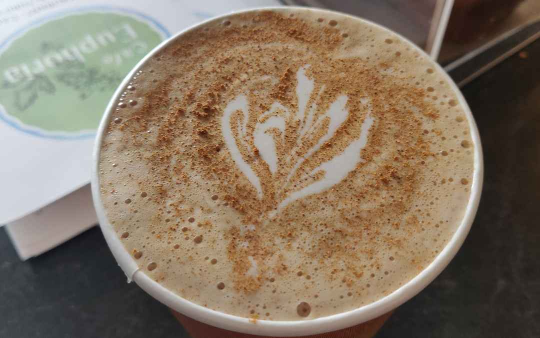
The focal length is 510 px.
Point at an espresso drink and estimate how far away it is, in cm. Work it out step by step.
Pixel: (285, 165)
Edges: (99, 174), (471, 154)
Size in pixels = sqrt((471 - 99)**2 + (174 - 154)**2) = 373 px
Actual size ~ 8.2 cm
Distance = focal length * actual size / size in pixels = 510 * 8.2 / 373 = 11.2 cm
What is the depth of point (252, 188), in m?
0.110
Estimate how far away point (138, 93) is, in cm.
12.2
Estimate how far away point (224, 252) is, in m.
0.103
